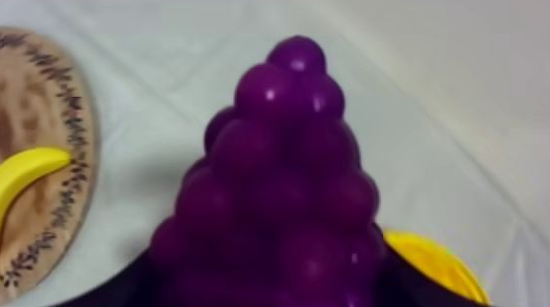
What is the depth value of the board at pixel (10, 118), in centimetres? It's 32.9 centimetres away.
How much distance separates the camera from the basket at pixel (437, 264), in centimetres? Its depth is about 29.7 centimetres.
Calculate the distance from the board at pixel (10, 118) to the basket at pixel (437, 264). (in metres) About 0.435 metres, straight-line.
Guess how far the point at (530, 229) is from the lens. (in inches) It's roughly 17.1 inches from the lens.
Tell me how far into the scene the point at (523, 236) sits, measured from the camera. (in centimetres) Somewhere near 43.0 centimetres.
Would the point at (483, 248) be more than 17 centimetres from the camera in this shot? yes
